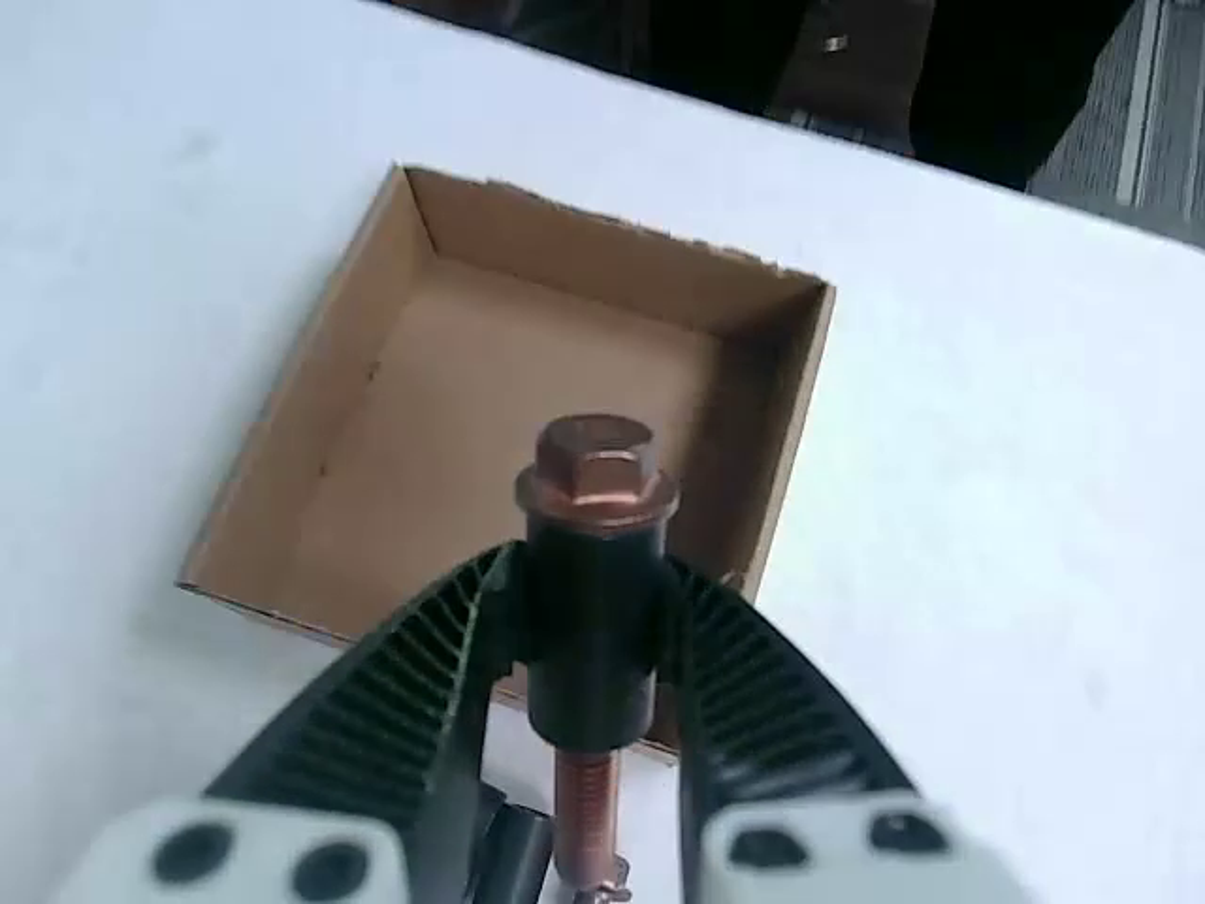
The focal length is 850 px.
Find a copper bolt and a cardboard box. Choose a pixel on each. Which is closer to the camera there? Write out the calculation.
Copper bolt: pixel (588, 776), depth ≈ 14.2 cm
Cardboard box: pixel (486, 309), depth ≈ 32.0 cm
Compare the depths: 14.2 < 32.0
Answer: copper bolt
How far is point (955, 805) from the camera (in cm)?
25.9
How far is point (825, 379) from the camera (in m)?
0.31
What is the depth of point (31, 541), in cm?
28.3
